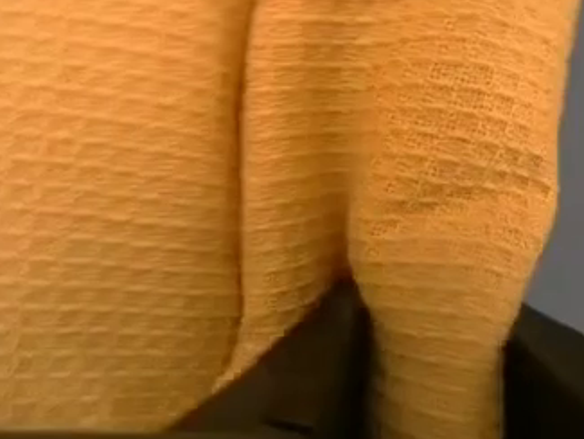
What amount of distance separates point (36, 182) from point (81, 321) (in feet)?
0.071

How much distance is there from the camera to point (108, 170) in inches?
3.62

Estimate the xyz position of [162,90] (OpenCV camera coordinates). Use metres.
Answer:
(-0.020, -0.020, 0.094)

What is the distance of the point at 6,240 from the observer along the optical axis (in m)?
0.088

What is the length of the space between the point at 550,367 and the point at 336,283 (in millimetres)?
39

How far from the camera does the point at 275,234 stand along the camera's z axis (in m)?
0.094

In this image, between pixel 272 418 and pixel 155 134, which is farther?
pixel 155 134

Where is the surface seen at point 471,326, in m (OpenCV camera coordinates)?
(0.025, 0.015, 0.078)

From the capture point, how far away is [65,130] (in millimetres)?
90

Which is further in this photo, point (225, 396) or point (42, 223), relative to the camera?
point (42, 223)

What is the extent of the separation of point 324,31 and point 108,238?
46mm

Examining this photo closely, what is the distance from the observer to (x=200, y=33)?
0.315 ft

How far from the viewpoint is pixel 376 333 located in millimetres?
85

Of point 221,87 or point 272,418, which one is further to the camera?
point 221,87

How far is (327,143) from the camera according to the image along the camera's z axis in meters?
0.092

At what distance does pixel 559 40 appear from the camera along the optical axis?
83 millimetres

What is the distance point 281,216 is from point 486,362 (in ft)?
0.126

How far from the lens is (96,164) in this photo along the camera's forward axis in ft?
0.299

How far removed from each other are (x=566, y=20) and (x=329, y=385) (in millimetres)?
64

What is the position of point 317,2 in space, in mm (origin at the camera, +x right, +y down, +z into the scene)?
(4, -34, 91)

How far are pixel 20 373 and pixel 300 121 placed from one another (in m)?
0.056
